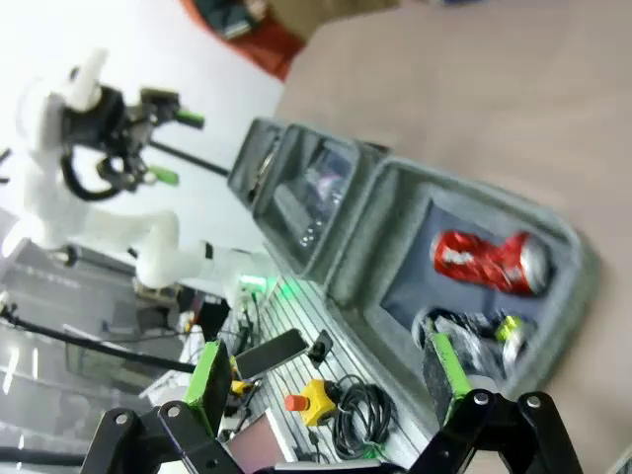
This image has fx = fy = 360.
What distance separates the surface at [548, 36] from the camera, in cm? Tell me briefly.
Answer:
The surface at [548, 36] is at a depth of 35.3 centimeters.
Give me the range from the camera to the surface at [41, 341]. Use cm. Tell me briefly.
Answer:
From the viewpoint of this photo, the surface at [41, 341] is 267.0 centimeters away.
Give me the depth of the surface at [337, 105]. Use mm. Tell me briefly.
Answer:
In this image, the depth of the surface at [337, 105] is roughly 778 millimeters.
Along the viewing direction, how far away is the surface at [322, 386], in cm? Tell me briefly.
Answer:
From the viewpoint of this photo, the surface at [322, 386] is 70.5 centimeters away.
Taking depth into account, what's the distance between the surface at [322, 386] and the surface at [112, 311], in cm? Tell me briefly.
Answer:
The real-world distance between the surface at [322, 386] and the surface at [112, 311] is approximately 399.3 centimeters.
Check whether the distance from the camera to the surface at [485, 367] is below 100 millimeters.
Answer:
no
